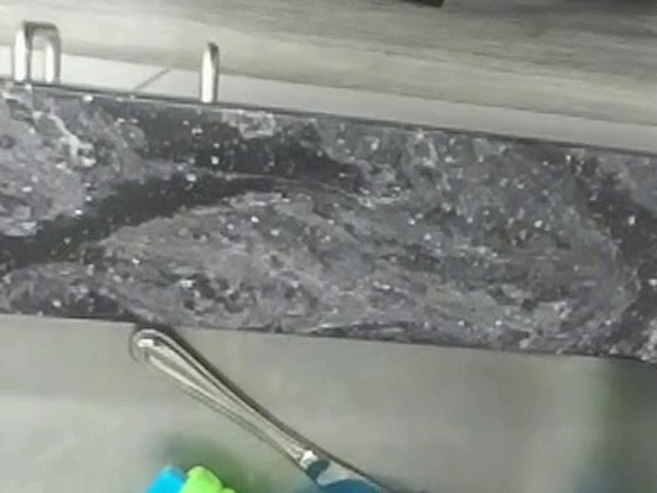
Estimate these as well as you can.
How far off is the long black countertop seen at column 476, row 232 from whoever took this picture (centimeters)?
50.0 centimeters
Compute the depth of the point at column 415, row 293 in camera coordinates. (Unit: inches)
19.8 inches
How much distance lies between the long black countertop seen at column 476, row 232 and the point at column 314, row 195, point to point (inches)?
2.6 inches
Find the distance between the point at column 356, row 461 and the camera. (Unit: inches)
25.8 inches
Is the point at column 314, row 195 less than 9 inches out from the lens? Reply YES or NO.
NO
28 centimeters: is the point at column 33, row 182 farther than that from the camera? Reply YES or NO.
YES
